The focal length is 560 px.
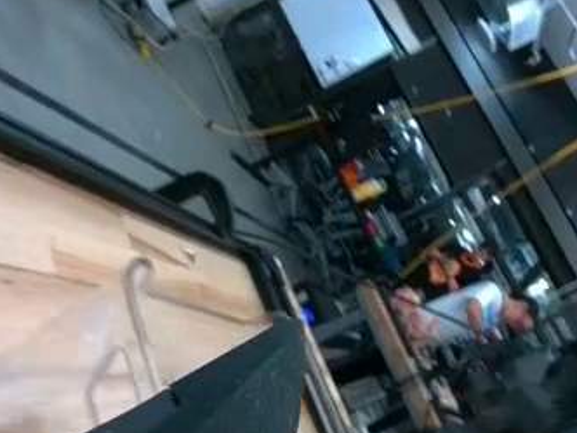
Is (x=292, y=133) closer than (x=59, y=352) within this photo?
No

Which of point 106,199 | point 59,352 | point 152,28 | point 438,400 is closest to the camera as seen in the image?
point 59,352

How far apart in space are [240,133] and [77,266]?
363.5cm

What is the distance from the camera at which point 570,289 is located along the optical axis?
3366mm

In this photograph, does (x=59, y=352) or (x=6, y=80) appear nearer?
(x=59, y=352)

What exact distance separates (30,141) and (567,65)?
403.1 cm

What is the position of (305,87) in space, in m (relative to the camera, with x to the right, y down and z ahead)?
(0.131, -0.876, 3.937)

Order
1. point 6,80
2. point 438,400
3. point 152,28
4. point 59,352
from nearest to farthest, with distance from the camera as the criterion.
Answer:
point 59,352, point 438,400, point 6,80, point 152,28

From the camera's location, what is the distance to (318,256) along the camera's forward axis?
3639 millimetres

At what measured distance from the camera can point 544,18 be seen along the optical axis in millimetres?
3806

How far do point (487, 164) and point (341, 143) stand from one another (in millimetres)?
1001

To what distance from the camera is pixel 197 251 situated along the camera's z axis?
0.709m

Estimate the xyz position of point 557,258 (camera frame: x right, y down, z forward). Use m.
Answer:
(1.761, 0.270, 3.455)

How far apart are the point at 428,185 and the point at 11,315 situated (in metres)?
3.445

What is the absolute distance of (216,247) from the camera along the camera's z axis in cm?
76.8

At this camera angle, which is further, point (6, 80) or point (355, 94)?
point (355, 94)

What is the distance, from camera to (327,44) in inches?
151.85

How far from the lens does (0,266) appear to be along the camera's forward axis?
1.277 ft

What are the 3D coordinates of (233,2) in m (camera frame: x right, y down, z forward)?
(-0.356, -1.489, 4.129)

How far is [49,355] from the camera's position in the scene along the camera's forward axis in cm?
30.1

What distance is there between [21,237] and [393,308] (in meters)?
1.713

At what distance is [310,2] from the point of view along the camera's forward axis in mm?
3942

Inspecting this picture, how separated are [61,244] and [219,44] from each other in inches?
154.67
